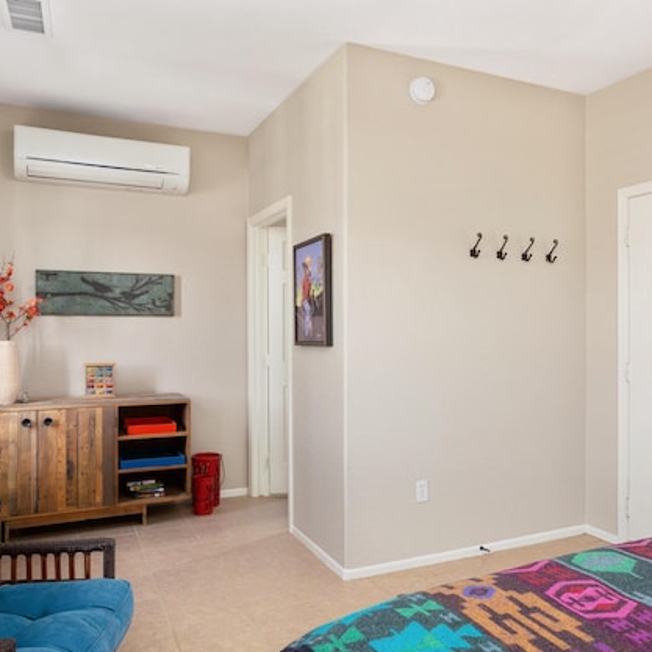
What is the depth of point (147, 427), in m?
4.086
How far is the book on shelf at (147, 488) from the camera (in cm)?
407.4
